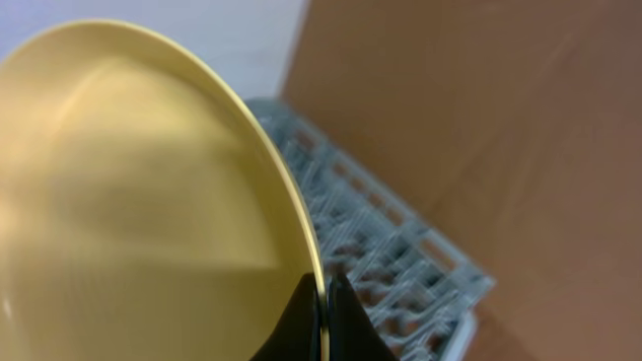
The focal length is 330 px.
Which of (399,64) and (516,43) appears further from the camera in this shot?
(399,64)

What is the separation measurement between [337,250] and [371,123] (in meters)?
0.23

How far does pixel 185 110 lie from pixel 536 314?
575mm

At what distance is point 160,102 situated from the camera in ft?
0.37

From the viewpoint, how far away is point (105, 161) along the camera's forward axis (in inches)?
4.86

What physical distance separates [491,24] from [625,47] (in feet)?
0.46

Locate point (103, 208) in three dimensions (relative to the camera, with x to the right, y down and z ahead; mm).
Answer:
(-84, 11, 125)

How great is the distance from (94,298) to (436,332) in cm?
43.3

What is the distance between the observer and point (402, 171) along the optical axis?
573 mm

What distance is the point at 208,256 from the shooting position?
0.363 ft

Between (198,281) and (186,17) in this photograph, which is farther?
(186,17)

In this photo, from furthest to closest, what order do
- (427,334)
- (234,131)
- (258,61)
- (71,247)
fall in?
(258,61) → (427,334) → (71,247) → (234,131)

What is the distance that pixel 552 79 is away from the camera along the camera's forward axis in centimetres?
39.6

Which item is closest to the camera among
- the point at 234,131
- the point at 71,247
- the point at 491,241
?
the point at 234,131

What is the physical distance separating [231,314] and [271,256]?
0.094 feet

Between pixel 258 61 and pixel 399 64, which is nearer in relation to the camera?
pixel 399 64

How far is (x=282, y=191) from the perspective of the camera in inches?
3.70

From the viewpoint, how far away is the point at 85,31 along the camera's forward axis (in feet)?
0.36

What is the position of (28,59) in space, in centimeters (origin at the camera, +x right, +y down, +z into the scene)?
(-10.5, -4.4, 11.6)

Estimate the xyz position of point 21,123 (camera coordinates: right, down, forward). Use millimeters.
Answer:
(-119, -23, 128)

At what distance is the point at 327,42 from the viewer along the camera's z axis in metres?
0.60

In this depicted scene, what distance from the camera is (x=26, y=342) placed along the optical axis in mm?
136

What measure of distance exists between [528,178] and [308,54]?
1.420 ft
